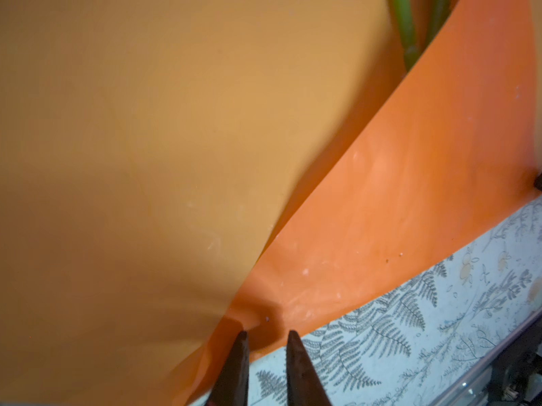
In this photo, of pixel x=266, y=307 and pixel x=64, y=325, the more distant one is pixel x=266, y=307.
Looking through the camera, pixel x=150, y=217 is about 0.07 m away.
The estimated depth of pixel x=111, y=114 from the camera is 0.06 m.
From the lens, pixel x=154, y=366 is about 0.08 m away.
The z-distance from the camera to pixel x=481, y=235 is 0.17 m.
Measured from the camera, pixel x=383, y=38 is 0.09 m away.
